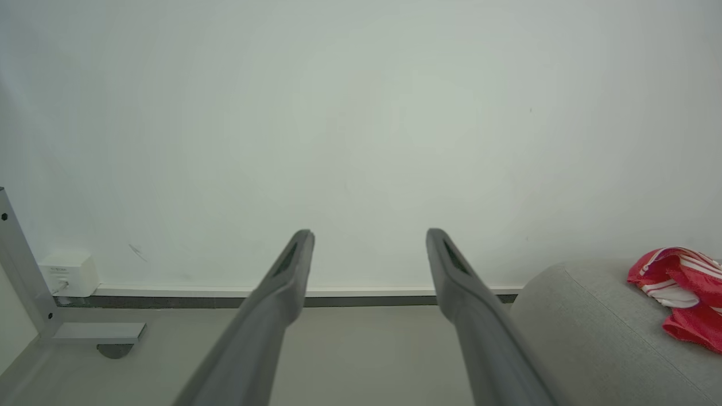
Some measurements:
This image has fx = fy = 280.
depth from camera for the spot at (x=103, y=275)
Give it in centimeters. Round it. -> around 65cm
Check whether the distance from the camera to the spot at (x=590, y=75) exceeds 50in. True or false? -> false
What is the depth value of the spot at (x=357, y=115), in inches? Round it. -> around 23in
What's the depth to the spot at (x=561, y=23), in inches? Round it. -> around 23in
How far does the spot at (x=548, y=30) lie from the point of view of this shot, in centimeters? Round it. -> around 58cm
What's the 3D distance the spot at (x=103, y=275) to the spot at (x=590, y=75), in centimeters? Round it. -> around 125cm
